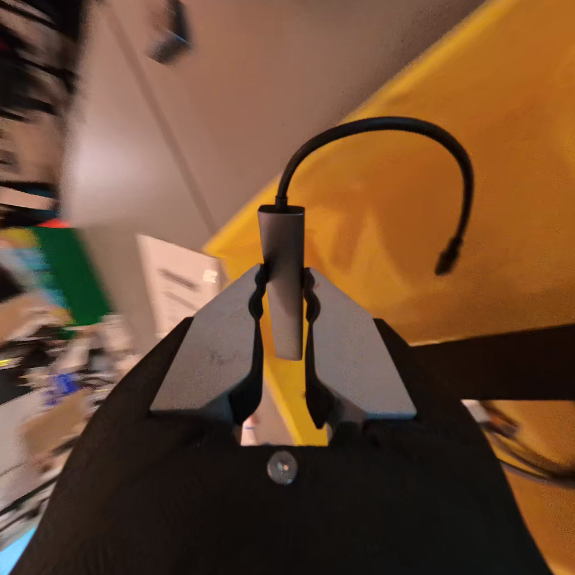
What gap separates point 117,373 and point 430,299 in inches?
43.63

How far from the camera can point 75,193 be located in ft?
2.057

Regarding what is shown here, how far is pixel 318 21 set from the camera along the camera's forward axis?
0.196 m

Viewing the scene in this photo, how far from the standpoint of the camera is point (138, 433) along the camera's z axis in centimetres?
5.8

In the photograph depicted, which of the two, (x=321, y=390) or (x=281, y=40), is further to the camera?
(x=281, y=40)

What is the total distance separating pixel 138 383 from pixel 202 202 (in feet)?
1.046

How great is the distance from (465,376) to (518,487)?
0.143 m

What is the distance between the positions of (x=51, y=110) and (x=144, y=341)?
9.842 feet

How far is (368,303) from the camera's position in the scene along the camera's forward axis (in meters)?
0.235

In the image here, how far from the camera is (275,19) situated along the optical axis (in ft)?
0.703

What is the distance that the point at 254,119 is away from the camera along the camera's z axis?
256 mm

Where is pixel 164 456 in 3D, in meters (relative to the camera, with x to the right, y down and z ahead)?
(-0.027, 0.037, 0.054)

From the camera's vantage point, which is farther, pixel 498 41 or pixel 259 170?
pixel 259 170

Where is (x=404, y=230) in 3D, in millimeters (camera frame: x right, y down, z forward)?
(91, -44, 197)

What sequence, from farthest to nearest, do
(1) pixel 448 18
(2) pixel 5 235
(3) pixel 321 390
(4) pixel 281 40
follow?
(2) pixel 5 235, (4) pixel 281 40, (1) pixel 448 18, (3) pixel 321 390

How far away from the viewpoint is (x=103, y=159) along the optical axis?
1.586 feet

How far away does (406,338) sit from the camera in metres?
0.223

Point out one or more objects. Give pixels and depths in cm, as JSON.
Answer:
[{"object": "yellow bin", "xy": [476, 219], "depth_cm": 16.9}]
